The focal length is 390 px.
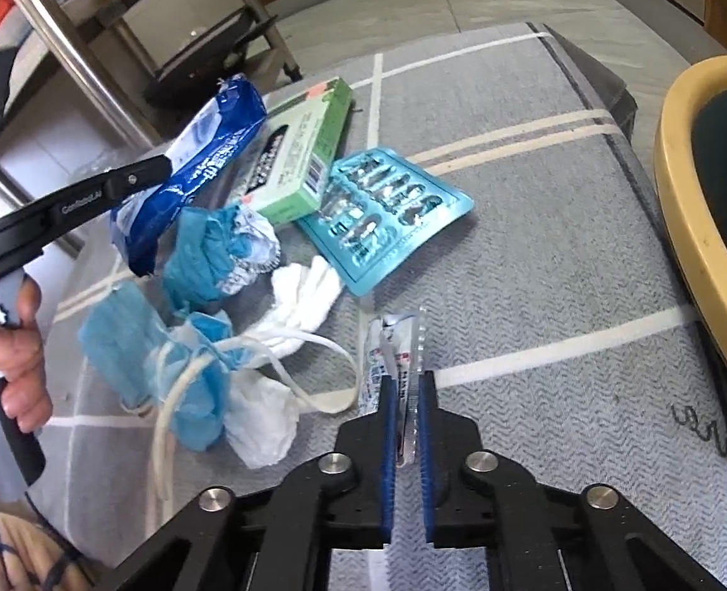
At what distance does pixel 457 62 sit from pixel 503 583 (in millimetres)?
297

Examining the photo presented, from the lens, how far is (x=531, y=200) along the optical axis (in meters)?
0.16

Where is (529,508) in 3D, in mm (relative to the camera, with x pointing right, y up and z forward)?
(30, -40, 59)

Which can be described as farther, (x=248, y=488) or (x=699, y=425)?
(x=248, y=488)

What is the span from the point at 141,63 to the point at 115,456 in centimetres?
100.5

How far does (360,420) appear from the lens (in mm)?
98

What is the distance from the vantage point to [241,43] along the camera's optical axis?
0.64 metres

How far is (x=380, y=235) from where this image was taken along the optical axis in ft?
0.57

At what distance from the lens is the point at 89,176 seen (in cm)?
57.1

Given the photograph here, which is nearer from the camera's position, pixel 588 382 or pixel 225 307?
pixel 588 382

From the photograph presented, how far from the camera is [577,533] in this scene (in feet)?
0.19

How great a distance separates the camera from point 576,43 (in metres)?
0.56

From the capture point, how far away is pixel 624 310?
12.0 cm

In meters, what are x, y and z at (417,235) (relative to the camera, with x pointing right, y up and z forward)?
(0.023, 0.026, 0.164)

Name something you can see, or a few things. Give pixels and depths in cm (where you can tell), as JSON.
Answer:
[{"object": "bin", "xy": [705, 229], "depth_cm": 8.9}, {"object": "grey mat", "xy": [535, 267], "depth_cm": 14.6}, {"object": "white tissue", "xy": [301, 292], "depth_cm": 18.0}, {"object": "small clear sachet", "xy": [393, 346]}]

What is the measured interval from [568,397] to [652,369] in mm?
33

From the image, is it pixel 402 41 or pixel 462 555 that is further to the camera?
pixel 402 41

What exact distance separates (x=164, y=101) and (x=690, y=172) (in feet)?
3.14
